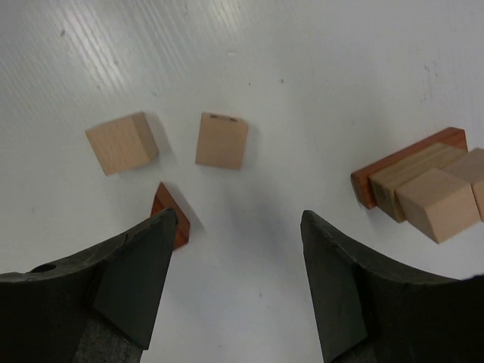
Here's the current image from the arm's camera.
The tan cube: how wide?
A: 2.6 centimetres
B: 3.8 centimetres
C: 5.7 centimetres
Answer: B: 3.8 centimetres
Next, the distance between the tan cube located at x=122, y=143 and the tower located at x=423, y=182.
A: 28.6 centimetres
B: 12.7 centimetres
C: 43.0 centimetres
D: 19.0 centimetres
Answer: D: 19.0 centimetres
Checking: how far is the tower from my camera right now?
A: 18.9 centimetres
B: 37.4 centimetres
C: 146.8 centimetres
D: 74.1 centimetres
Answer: A: 18.9 centimetres
